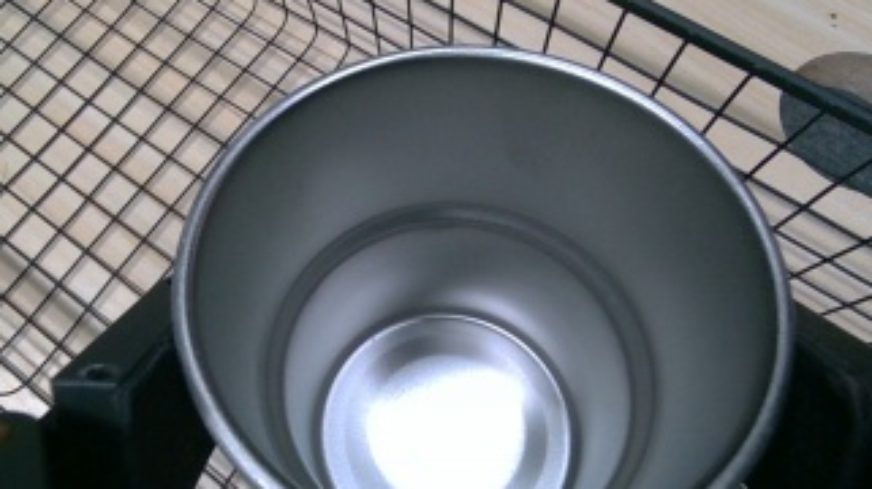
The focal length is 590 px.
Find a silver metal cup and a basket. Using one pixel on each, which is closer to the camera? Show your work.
Silver metal cup: pixel (484, 302), depth ≈ 11.7 cm
Basket: pixel (58, 61), depth ≈ 20.0 cm
Depths: 11.7 < 20.0
Closer to the camera: silver metal cup
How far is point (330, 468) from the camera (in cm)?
11.1
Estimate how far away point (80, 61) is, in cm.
20.0
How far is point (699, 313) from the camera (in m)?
0.08
